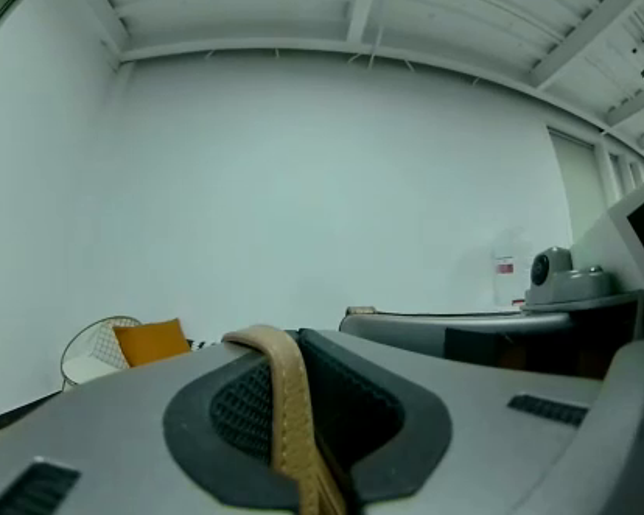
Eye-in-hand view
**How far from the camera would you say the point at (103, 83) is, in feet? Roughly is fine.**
4

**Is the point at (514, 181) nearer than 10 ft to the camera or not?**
yep

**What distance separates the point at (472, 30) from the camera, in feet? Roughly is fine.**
4

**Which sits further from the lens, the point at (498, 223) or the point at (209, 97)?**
point at (498, 223)

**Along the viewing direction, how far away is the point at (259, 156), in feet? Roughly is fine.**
5

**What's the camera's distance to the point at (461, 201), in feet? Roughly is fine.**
6

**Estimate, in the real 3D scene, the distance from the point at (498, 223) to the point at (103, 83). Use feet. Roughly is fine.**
12

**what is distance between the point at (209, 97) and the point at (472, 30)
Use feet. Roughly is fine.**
8

